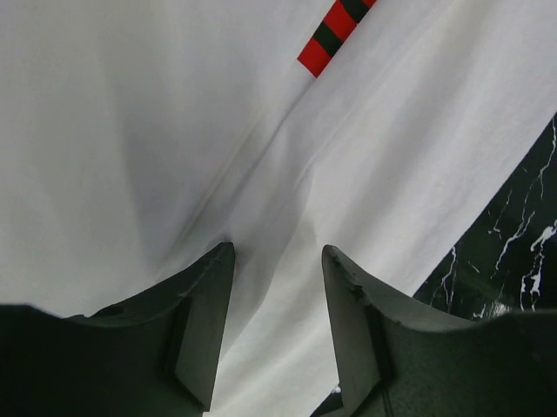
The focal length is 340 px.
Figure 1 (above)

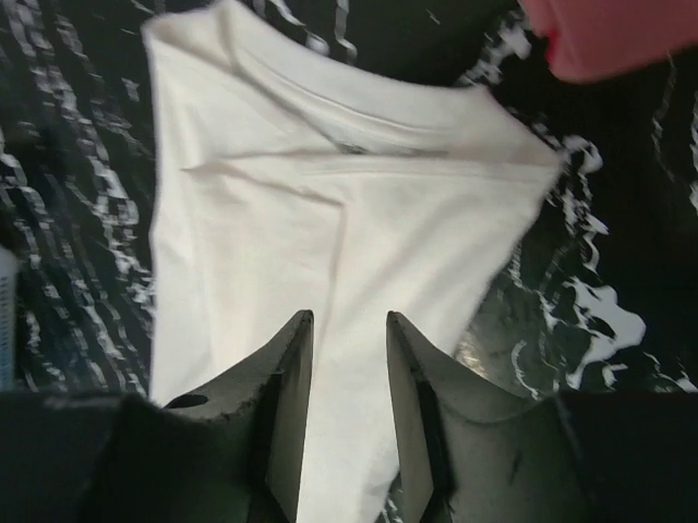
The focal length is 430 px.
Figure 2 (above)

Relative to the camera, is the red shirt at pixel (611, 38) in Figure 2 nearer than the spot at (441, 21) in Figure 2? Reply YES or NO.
YES
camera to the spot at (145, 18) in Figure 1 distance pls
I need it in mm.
117 mm
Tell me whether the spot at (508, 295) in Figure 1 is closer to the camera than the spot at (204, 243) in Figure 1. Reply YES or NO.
NO
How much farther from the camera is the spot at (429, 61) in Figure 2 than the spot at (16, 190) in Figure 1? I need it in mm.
75 mm
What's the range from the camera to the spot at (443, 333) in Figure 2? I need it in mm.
241 mm
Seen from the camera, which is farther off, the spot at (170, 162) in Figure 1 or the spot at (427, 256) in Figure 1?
The spot at (427, 256) in Figure 1
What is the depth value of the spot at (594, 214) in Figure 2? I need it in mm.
185 mm
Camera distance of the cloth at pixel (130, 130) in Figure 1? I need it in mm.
130 mm
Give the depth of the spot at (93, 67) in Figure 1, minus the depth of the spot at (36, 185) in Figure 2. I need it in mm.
-291 mm
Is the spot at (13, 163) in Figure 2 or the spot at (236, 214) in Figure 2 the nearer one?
The spot at (236, 214) in Figure 2
